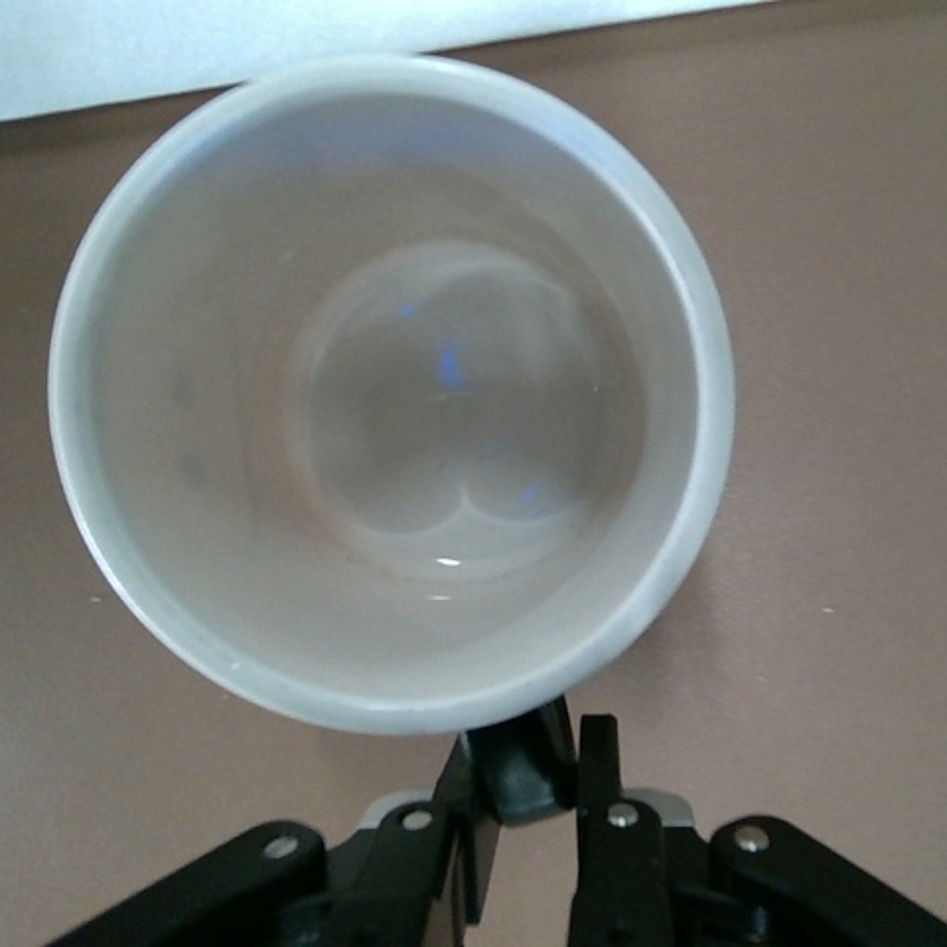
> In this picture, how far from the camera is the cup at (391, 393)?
7.1 inches
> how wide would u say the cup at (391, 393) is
4.1 inches
